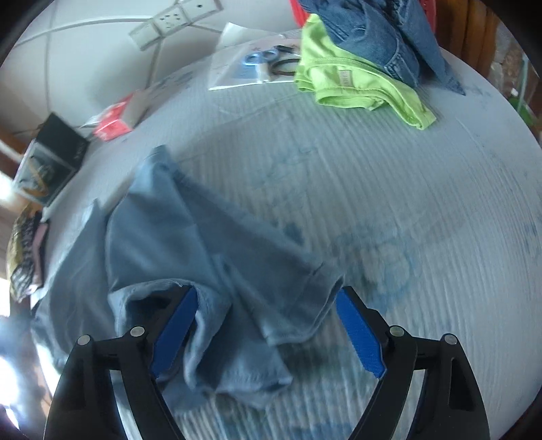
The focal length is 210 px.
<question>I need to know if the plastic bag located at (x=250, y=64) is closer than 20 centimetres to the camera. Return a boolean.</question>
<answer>False</answer>
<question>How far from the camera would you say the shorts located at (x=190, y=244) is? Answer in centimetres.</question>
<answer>18.4 centimetres.</answer>
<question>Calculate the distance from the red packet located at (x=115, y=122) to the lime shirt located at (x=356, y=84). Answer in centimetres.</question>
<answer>40.2 centimetres.</answer>
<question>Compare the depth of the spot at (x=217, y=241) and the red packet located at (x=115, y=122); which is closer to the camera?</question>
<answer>The spot at (x=217, y=241).</answer>
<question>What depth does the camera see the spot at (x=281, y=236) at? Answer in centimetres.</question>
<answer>18.3 centimetres.</answer>
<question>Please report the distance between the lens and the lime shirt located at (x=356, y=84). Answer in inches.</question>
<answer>6.9 inches.</answer>
